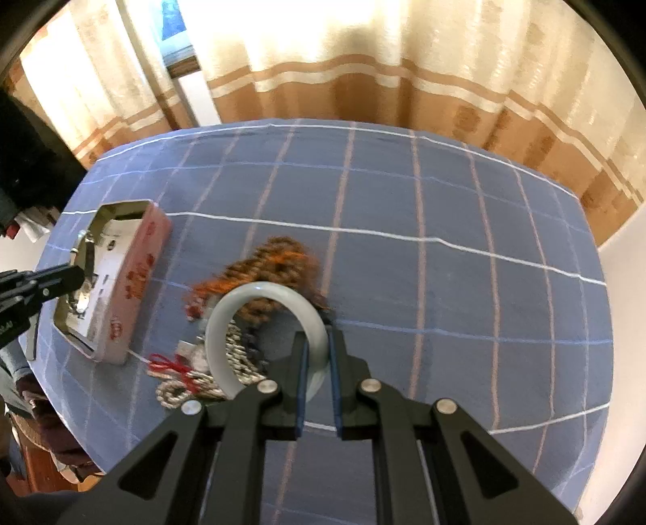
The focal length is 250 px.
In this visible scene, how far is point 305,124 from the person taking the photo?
1.085ft

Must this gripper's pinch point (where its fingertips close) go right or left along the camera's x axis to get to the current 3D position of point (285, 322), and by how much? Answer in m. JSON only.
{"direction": "left", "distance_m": 0.028}

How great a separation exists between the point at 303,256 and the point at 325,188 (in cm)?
9.7

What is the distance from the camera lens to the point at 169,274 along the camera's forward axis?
24.8 centimetres

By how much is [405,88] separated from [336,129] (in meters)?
0.397

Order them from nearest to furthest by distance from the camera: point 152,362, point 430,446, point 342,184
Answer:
point 430,446 < point 152,362 < point 342,184

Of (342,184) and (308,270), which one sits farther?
(342,184)

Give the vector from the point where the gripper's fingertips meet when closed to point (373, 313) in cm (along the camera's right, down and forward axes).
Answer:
(4.9, -0.3, 8.0)

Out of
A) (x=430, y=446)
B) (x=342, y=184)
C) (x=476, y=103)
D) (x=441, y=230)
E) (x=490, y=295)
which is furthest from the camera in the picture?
(x=476, y=103)

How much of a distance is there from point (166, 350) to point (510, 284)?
0.366 metres

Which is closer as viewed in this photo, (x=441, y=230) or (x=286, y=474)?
(x=286, y=474)

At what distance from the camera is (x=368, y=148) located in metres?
0.296

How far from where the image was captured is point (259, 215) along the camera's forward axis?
26.8cm

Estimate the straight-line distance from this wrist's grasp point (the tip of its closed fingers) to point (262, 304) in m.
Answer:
0.085

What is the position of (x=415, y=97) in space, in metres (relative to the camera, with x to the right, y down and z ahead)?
(0.266, -0.474, 0.494)

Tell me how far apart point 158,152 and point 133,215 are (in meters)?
0.170

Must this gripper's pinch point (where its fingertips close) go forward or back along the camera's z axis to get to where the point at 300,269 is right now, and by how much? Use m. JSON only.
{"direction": "forward", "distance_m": 0.085}

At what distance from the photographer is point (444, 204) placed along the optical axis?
0.250 meters

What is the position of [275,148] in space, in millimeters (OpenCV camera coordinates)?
(-56, -179, 312)

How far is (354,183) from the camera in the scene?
0.272m

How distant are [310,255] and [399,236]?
0.092m

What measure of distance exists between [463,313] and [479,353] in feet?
0.136

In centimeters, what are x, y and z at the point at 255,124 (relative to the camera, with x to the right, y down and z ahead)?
(-10.0, -24.7, 34.3)

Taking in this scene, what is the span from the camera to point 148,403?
0.187 meters

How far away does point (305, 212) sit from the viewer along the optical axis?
0.262m

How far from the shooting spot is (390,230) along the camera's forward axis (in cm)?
24.2
